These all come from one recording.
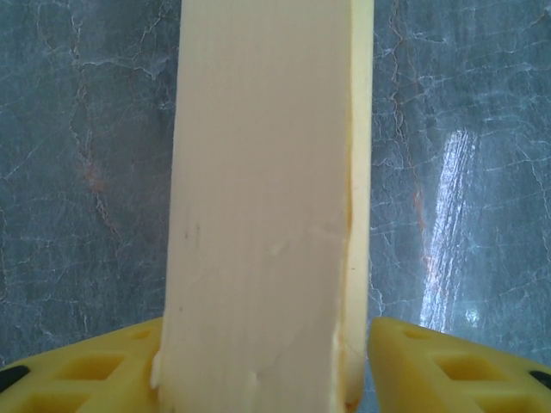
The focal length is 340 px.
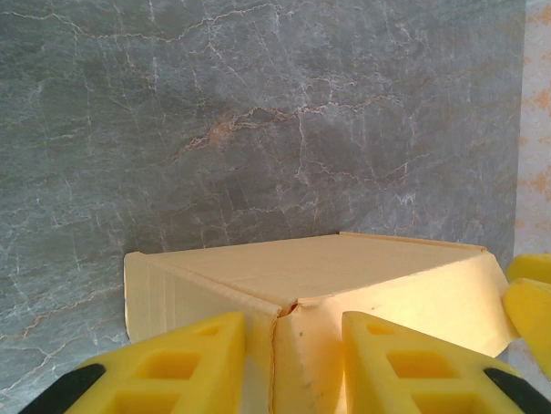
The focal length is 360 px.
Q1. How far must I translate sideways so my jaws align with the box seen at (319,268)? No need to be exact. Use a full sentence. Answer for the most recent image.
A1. The side-to-side move that centers the gripper on the box seen at (319,268) is 1 centimeter right.

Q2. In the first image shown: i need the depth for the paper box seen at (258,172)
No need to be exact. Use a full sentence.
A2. The range from the camera to the paper box seen at (258,172) is 7 centimeters.

